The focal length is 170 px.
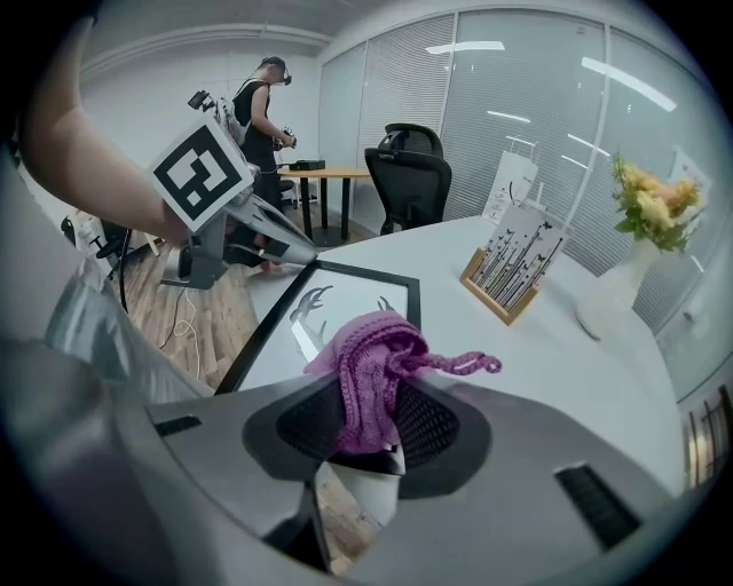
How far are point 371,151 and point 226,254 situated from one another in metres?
0.833

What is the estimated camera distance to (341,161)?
84.44 inches

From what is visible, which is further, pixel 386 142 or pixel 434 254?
pixel 386 142

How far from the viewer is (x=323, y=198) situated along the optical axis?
75.73 inches

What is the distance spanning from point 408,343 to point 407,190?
0.812 meters

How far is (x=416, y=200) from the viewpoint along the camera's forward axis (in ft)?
2.394

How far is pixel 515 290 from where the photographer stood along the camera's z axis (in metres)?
0.188

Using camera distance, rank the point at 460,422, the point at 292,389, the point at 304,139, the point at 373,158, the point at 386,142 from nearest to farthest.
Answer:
the point at 460,422, the point at 292,389, the point at 386,142, the point at 373,158, the point at 304,139

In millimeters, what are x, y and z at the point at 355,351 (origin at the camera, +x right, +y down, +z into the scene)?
(-8, 36, 95)

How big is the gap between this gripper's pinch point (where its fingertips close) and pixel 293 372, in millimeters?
65

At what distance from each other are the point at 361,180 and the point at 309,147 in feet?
4.740

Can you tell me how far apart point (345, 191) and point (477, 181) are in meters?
1.191

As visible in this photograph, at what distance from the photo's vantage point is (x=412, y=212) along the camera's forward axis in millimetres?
803

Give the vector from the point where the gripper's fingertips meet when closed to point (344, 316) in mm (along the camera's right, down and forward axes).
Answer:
(-19, -24, 73)

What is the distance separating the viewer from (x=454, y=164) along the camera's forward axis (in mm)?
1110

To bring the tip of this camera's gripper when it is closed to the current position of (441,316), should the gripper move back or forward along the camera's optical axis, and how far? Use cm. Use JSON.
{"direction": "forward", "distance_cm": 9.2}

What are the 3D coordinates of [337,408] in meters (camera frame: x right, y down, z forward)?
(-0.018, 0.069, 0.087)

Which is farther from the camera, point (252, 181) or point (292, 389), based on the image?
point (252, 181)

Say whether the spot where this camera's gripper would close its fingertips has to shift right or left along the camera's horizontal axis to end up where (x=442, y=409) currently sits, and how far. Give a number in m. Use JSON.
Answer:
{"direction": "right", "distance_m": 0.037}

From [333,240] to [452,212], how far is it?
126.7 cm

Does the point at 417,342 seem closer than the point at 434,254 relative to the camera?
Yes

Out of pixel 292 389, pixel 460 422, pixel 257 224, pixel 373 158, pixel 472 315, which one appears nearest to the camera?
pixel 460 422

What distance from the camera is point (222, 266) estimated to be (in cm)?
15.2

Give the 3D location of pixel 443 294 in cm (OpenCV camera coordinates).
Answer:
(10.3, 0.8, 22.8)

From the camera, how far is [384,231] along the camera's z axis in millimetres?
1112

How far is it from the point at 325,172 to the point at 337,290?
1.511 m

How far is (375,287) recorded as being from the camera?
216 mm
